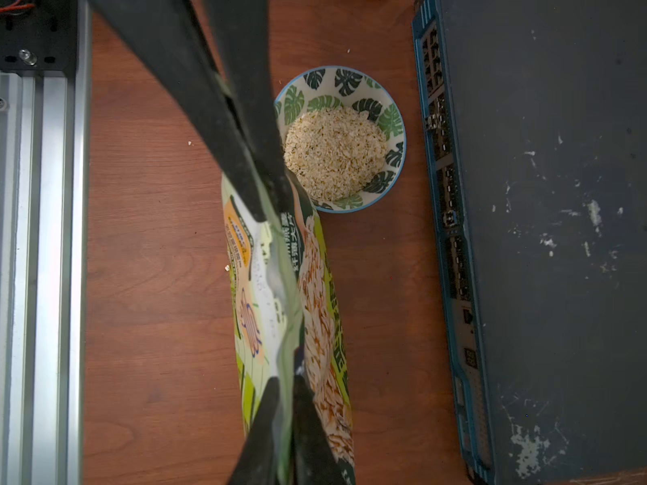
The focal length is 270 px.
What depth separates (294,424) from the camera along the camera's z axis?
6.7 centimetres

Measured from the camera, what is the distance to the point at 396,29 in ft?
1.061

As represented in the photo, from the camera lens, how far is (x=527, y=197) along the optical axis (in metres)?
0.290

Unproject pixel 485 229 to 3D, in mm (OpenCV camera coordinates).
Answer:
(148, -12, 276)

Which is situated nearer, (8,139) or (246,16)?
(246,16)

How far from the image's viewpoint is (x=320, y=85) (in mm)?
252

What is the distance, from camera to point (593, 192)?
12.06 inches

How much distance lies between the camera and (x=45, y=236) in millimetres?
224

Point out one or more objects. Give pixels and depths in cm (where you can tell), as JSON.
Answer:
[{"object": "breakfast bowl", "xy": [392, 121], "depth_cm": 25.7}, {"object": "flat dark network switch", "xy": [564, 251], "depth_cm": 29.3}, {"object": "pouch", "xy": [274, 295]}]

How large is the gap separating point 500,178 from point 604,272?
0.131 metres

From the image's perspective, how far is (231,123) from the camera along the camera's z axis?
0.058 m

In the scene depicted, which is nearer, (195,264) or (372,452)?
(195,264)

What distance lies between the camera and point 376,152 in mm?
260

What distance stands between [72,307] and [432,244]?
0.364 m

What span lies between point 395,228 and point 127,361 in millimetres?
292

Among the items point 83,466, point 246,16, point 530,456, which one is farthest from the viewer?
point 530,456

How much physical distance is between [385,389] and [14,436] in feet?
1.127

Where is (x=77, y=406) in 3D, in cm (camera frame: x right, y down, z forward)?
(-22.4, 14.0, 22.2)
